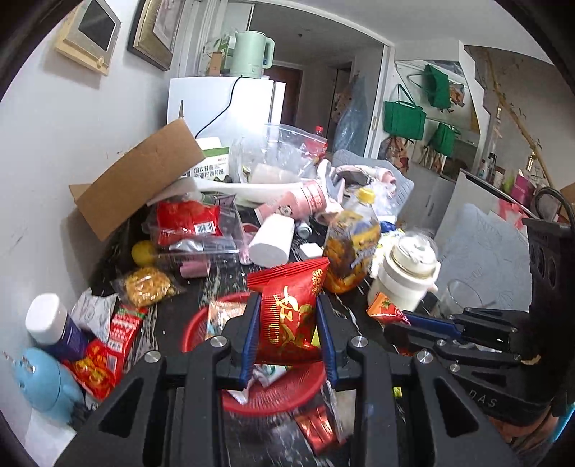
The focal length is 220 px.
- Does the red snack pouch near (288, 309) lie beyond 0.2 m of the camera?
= Nope
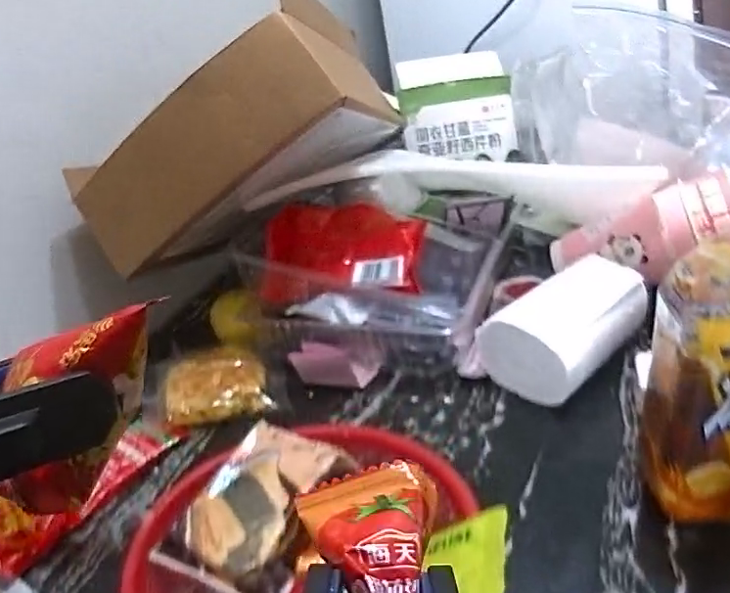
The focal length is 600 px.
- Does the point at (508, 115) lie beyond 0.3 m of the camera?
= Yep
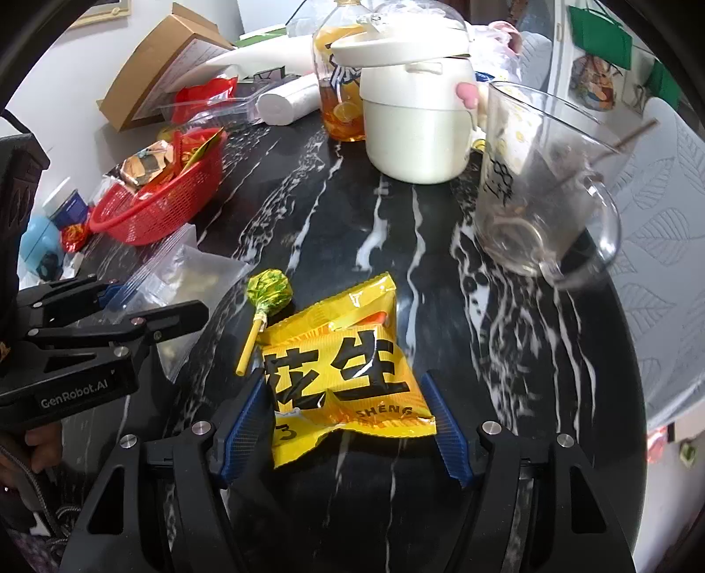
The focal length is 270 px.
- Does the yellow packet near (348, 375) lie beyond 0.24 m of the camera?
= Nope
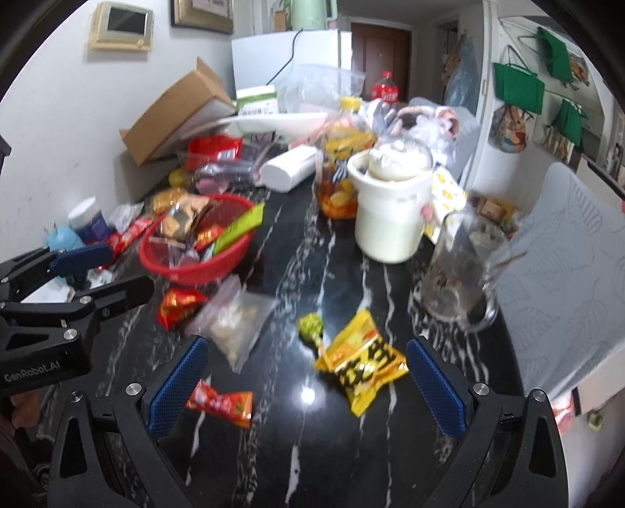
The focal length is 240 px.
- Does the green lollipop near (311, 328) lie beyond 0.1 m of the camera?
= Yep
